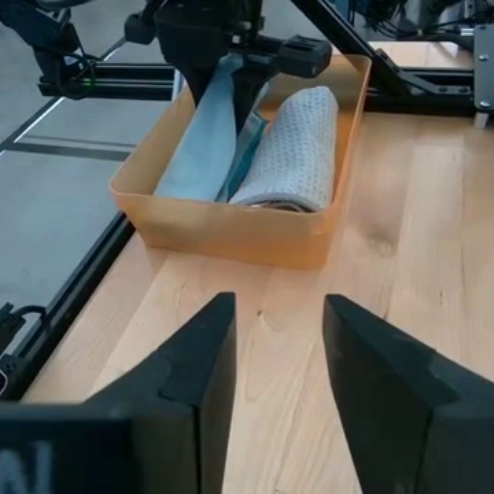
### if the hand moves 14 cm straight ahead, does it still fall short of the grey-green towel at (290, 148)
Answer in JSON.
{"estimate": true}

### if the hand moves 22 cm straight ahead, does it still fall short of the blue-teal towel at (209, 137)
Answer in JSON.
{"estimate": true}

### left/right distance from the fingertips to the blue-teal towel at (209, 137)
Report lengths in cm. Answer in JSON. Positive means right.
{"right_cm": -3.8}

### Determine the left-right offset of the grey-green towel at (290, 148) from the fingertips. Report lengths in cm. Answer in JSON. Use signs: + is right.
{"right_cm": 3.3}

